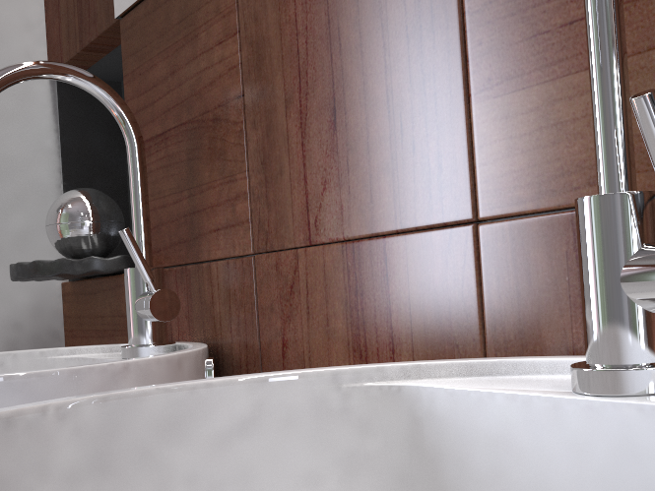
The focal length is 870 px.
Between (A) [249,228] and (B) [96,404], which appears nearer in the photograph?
(B) [96,404]

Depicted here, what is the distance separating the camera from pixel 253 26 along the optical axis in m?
0.83

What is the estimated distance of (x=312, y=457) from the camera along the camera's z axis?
520 millimetres

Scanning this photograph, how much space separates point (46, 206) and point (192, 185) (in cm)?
50

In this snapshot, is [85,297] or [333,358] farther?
[85,297]

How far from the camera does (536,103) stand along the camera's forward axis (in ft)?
1.74

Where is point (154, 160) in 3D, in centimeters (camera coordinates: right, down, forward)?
(-20, -10, 104)

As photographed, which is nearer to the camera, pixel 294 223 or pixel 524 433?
pixel 524 433

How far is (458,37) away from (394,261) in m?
0.17

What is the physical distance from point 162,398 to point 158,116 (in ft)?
1.96

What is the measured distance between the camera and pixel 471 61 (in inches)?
22.8

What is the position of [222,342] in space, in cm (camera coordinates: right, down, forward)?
(-11, 10, 91)

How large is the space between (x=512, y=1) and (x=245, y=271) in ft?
1.35

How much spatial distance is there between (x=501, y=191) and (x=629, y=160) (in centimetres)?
15

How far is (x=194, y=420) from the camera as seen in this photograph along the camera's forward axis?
50 cm

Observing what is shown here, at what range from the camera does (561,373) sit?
0.48 m

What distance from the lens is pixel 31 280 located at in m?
1.25

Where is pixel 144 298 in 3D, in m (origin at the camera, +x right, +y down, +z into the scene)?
(-0.19, 0.06, 0.91)

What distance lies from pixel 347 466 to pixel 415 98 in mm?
268

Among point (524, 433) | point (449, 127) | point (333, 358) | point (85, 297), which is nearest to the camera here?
point (524, 433)

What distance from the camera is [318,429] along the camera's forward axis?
1.71 feet

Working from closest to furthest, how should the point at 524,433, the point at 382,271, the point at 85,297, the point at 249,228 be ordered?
the point at 524,433, the point at 382,271, the point at 249,228, the point at 85,297

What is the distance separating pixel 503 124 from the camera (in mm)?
554
